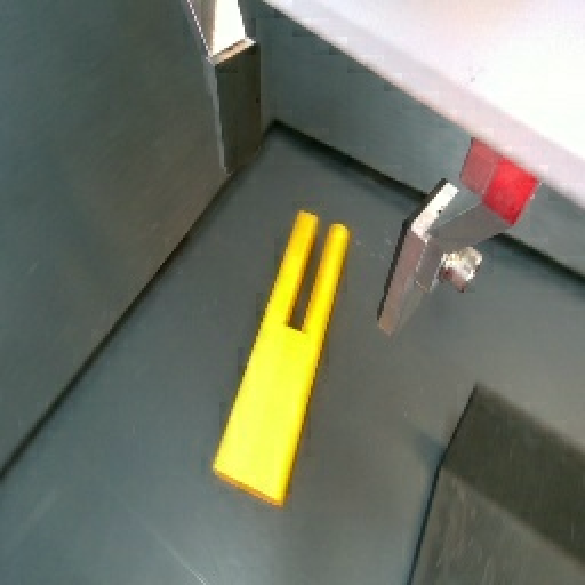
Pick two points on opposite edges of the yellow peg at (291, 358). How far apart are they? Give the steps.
Real span: about 3.8 cm
Opposite edges: (255, 346), (316, 367)
Span in pixels = sqrt((316 - 255)^2 + (367 - 346)^2) = 65 px
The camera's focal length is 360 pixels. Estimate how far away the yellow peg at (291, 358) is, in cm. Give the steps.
Depth = focal length * real span / span in pixels = 360 * 3.8 / 65 = 21.0 cm
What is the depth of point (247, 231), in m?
0.279
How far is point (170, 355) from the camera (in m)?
0.234
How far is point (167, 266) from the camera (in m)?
0.265
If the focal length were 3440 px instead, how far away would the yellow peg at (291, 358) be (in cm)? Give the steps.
Depth = focal length * real span / span in pixels = 3440 * 3.8 / 65 = 201.1 cm
